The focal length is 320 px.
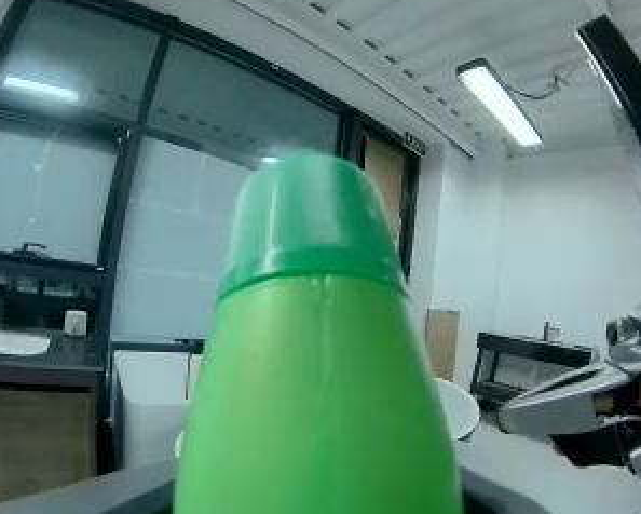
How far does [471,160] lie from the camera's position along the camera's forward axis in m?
3.361

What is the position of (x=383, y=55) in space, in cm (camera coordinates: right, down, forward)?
(49.5, -157.3, 232.0)

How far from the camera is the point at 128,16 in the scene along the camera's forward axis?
1580mm

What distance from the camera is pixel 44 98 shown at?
1.323 metres

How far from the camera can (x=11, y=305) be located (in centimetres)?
126.8

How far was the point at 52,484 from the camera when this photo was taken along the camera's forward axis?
0.675m

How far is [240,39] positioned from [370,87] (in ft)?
3.363

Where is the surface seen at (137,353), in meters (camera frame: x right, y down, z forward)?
(-1.013, 0.527, 1.605)

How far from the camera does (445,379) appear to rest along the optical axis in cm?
310.7

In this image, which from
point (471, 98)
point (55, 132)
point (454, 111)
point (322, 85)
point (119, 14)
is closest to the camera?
point (55, 132)

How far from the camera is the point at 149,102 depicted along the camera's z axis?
168.4cm

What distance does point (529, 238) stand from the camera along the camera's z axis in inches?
115.83

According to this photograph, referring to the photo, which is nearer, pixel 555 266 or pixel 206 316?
pixel 206 316

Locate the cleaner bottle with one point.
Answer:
(314, 482)

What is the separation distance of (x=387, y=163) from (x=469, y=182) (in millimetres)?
1022

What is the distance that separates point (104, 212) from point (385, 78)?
85.37 inches

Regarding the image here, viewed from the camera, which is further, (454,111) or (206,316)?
(454,111)

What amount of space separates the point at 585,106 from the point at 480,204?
1370mm
